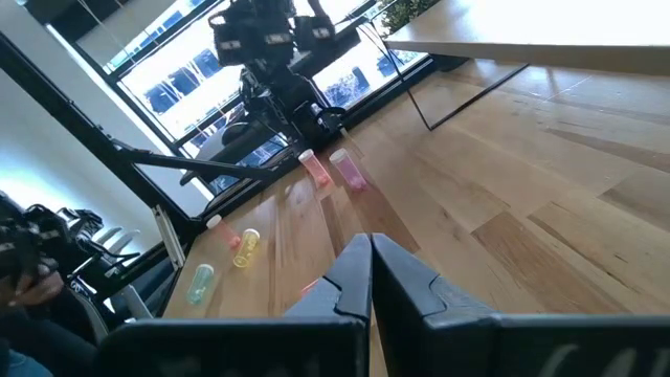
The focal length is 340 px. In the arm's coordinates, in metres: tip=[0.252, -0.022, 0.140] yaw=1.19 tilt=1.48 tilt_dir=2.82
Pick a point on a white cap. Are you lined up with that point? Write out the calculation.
White cap: pixel (340, 155)
Spot straight below the gripper: below the image
Gap right in the image ≈ -0.082 m
Gap up in the image ≈ 0.425 m
Image right, in the arm's axes = (cos(yaw), sin(yaw)) = (cos(1.19), sin(1.19)) = (0.372, 0.928)
Image up, in the arm's axes = (-sin(yaw), cos(yaw)) = (-0.928, 0.372)
Move = gap right × image right + gap up × image up = -0.082 × (0.372, 0.928) + 0.425 × (-0.928, 0.372) = (-0.425, 0.082) m
Goal = tip + move = (0.252, -0.022) + (-0.425, 0.082) = (-0.173, 0.060) m
Length of the move = √((-0.425)² + 0.082²) = 0.433 m
Lined up (within 0.02 m)? 0.433 ≥ 0.02, so no
